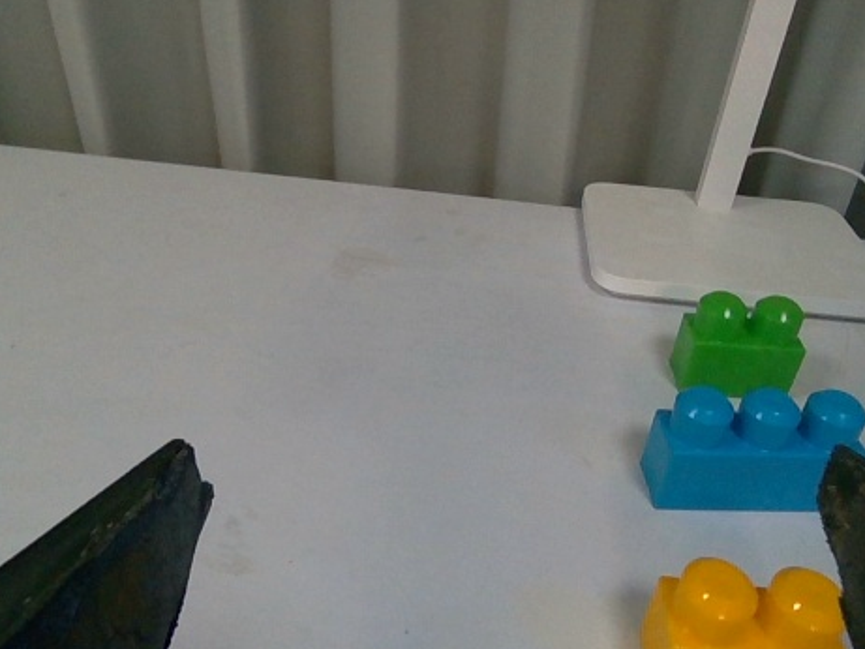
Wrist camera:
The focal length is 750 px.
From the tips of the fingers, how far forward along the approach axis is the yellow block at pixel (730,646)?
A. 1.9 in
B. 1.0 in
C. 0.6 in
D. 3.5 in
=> D
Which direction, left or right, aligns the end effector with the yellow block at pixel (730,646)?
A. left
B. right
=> B
